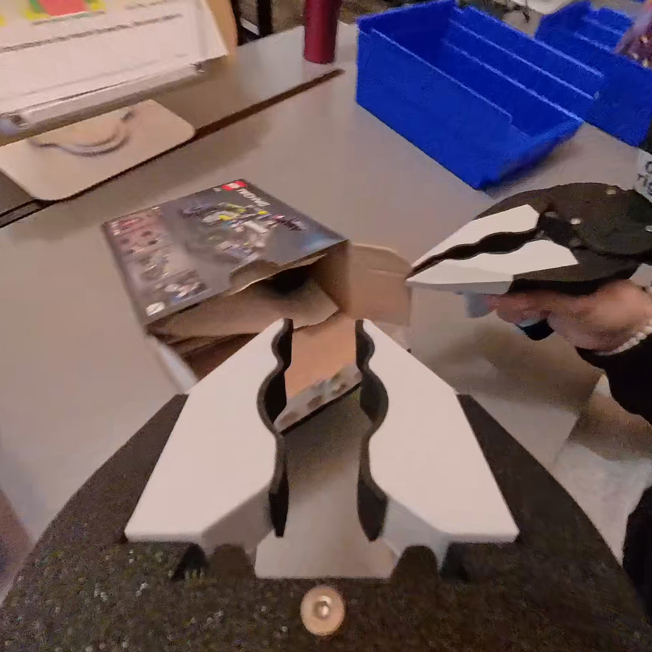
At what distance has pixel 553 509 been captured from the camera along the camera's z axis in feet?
0.212

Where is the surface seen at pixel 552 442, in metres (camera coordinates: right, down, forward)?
(0.208, 0.109, 0.322)

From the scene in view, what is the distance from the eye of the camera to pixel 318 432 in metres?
0.308

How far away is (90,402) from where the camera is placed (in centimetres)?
30.5

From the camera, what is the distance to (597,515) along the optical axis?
328 mm

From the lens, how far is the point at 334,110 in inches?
24.19

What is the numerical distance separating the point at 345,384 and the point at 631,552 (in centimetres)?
30.8

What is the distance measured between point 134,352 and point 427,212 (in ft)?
1.273

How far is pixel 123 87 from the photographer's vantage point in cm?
38.4

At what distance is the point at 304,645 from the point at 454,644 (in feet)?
0.064

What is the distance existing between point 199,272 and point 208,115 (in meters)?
0.440

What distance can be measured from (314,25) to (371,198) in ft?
1.223

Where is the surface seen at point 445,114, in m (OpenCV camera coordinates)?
(0.157, -0.272, 0.508)

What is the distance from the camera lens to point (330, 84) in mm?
658

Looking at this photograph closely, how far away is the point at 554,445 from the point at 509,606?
337 mm

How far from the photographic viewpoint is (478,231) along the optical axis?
0.255m

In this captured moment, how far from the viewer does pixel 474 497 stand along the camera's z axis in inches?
2.63

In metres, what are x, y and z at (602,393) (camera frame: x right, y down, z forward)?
(0.311, 0.080, 0.401)
